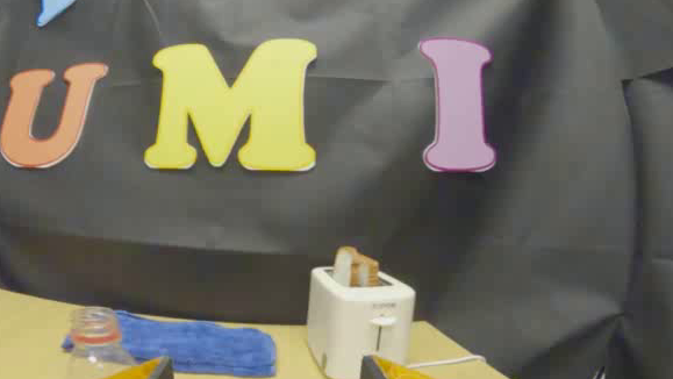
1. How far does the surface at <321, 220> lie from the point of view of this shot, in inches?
27.2
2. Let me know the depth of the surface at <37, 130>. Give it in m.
0.705
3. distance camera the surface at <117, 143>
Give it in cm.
71.0
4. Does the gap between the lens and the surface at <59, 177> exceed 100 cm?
No.
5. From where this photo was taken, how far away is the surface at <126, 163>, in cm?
70.5
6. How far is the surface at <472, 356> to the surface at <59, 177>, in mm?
961
